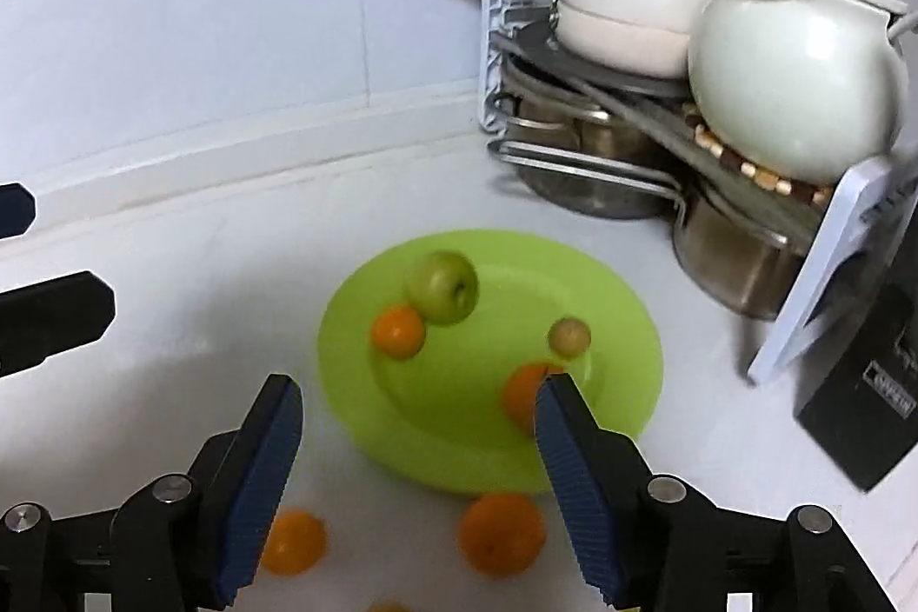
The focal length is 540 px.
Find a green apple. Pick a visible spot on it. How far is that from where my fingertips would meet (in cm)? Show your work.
Where the fingertips would meet: pixel (423, 388), depth ~ 12.9 cm
Green apple: pixel (442, 284), depth ~ 33.9 cm
Ahead = object depth - fingertip depth = 33.9 - 12.9 = 21.0 cm
Right of the fingertips ~ 1.4 cm
Down from the fingertips ~ -0.9 cm
Total distance = sqrt(ahead**2 + right**2 + down**2) = sqrt(21.0**2 + 1.4**2 + (-0.9)**2) = 21.1 cm
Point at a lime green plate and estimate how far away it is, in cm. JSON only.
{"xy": [427, 417], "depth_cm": 30.3}
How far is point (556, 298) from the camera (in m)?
0.38
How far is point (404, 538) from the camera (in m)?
0.25
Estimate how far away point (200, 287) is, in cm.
40.2
